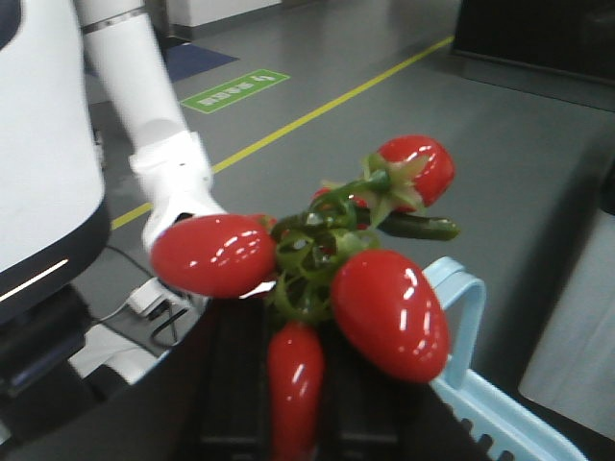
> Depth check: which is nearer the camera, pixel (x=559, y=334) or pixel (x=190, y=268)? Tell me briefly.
The closer one is pixel (x=190, y=268).
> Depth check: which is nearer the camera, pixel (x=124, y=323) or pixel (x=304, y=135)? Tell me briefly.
The closer one is pixel (x=124, y=323).
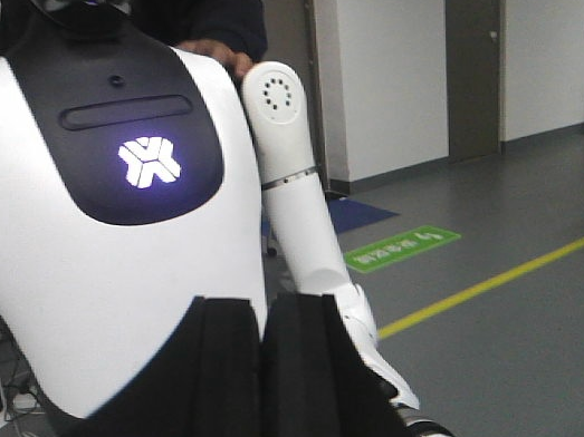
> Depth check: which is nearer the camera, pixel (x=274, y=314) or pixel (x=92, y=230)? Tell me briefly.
The closer one is pixel (x=274, y=314).
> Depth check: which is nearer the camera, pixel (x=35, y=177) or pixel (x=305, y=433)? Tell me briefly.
The closer one is pixel (x=305, y=433).
